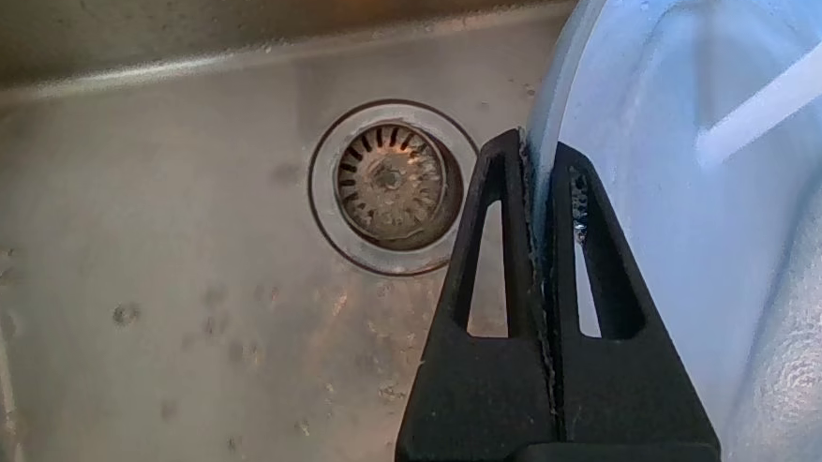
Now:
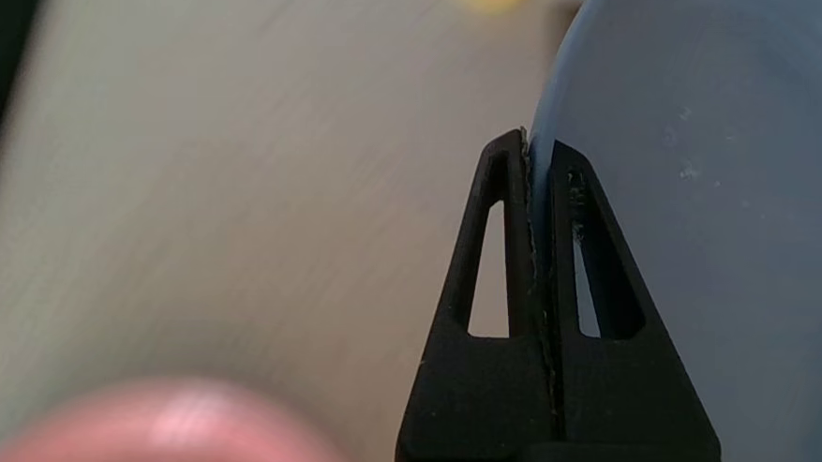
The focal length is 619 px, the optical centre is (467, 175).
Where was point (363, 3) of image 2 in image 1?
out of view
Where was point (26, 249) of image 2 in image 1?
out of view
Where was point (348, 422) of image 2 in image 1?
out of view
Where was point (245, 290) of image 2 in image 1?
out of view
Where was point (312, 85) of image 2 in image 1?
out of view
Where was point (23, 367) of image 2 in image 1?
out of view
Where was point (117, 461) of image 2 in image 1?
out of view
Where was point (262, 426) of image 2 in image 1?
out of view
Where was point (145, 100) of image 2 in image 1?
out of view
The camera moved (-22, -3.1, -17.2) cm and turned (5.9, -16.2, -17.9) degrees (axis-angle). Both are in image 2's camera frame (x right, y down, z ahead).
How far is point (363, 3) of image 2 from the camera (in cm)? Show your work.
Same point in image 1: out of view, so can't triangulate
Estimated depth ≈ 36.6 cm
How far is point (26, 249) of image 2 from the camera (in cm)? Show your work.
Same point in image 1: out of view, so can't triangulate
Estimated depth ≈ 30.0 cm
